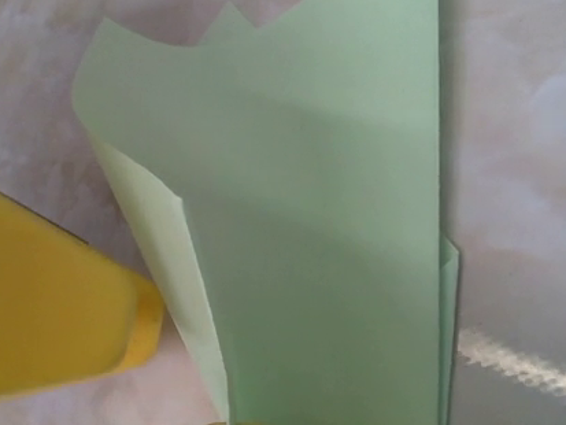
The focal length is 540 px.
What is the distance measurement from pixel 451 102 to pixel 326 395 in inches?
2.19

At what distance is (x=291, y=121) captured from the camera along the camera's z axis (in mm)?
116

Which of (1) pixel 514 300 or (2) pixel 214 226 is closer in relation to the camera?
(1) pixel 514 300

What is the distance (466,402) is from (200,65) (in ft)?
0.335

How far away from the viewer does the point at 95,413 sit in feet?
0.431

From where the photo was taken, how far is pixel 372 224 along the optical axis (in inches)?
3.85

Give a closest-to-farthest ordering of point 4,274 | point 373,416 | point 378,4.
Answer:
point 4,274 → point 373,416 → point 378,4

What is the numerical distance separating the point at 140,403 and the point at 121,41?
0.364ft

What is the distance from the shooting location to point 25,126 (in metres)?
0.201

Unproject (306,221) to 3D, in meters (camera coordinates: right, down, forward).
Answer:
(0.004, 0.002, 0.107)

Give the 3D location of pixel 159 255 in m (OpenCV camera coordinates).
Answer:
(-0.031, 0.011, 0.133)

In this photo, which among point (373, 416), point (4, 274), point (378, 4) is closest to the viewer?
point (4, 274)

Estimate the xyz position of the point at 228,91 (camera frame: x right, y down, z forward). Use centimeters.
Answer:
(-1.3, -2.9, 13.2)

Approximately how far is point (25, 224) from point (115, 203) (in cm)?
8.3

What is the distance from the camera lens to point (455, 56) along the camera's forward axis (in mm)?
99

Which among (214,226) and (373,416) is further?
(214,226)

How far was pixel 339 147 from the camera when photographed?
10.7 centimetres

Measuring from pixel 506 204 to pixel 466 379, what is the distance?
0.090ft

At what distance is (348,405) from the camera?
0.091 metres

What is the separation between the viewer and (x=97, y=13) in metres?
0.188

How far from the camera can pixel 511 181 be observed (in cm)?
8.7

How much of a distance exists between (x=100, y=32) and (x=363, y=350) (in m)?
0.143
